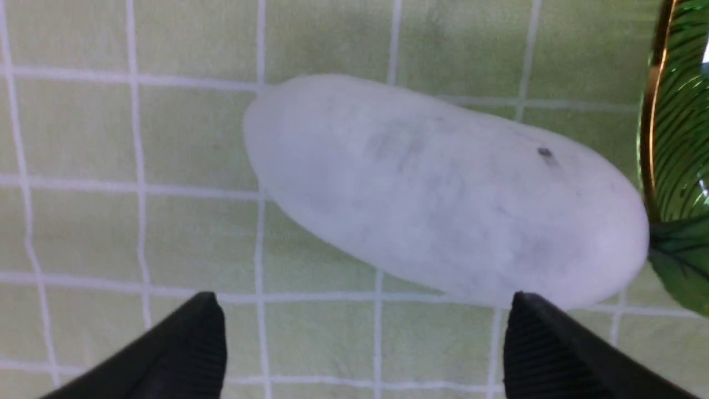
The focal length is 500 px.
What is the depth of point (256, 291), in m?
0.209
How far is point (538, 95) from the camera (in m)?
0.183
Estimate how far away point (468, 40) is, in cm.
18.0
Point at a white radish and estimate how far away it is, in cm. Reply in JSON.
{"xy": [443, 189], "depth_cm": 13.9}
